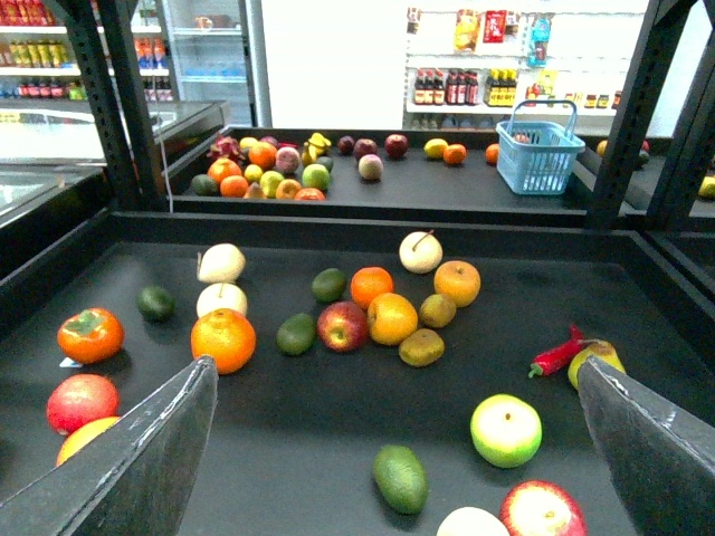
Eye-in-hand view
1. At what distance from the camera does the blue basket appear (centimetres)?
It's 132.4 centimeters away.
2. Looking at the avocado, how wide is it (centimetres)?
5.7 centimeters, roughly.
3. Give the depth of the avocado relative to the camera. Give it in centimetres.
49.2 centimeters or so.
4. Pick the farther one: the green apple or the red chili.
I think the red chili.
